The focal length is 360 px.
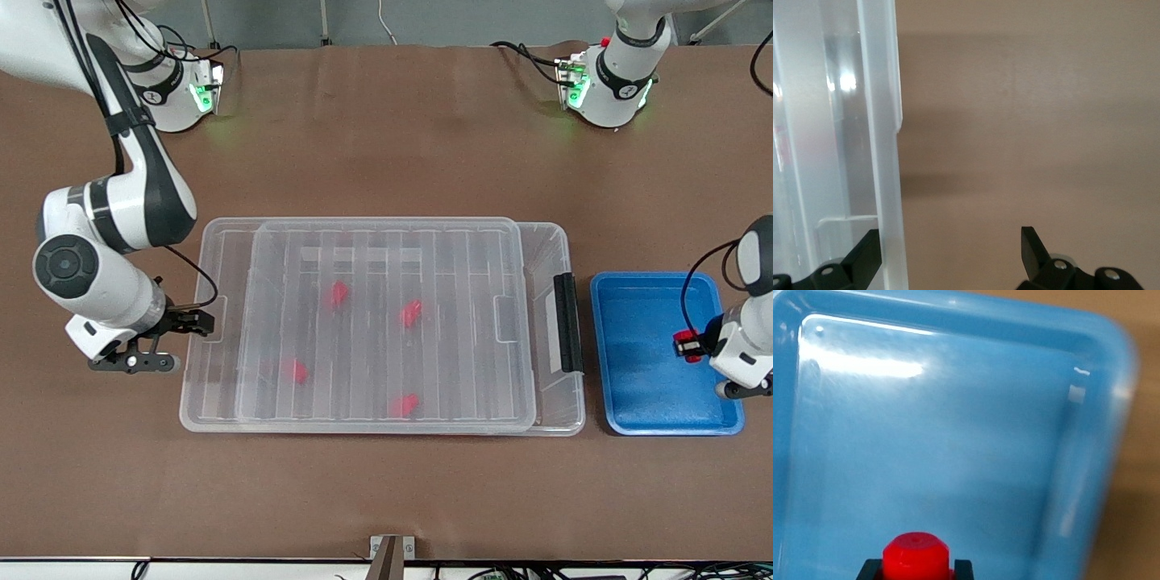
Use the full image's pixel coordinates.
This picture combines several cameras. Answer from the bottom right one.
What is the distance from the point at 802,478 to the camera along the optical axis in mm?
282

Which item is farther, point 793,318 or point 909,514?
point 909,514

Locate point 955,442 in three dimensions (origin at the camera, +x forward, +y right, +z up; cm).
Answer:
(28.2, -0.9, -0.6)

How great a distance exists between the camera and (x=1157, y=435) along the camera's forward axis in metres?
0.286

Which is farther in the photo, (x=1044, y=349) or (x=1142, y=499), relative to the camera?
(x=1142, y=499)

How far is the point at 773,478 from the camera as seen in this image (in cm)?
26.7

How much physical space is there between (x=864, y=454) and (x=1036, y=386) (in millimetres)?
143

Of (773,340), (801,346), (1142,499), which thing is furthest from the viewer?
(1142,499)

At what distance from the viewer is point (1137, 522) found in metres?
0.296

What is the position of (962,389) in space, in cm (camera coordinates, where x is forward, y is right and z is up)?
(27.6, -0.4, 3.4)

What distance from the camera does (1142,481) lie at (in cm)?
29.1

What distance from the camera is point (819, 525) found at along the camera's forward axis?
11.39 inches

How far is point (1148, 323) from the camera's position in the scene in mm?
273

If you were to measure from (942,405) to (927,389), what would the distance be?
0.054 feet

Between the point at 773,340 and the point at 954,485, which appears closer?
the point at 773,340

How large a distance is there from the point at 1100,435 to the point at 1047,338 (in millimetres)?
77

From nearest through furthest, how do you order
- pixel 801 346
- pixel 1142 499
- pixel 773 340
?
1. pixel 773 340
2. pixel 801 346
3. pixel 1142 499

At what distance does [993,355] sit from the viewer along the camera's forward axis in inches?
10.75

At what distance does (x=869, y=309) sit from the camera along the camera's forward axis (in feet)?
0.828

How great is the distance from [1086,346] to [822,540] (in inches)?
10.00

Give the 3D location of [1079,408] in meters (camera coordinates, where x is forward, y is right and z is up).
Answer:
(0.277, 0.084, 0.019)

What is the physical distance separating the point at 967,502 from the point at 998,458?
1.71 inches

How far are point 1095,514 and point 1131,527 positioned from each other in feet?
0.107
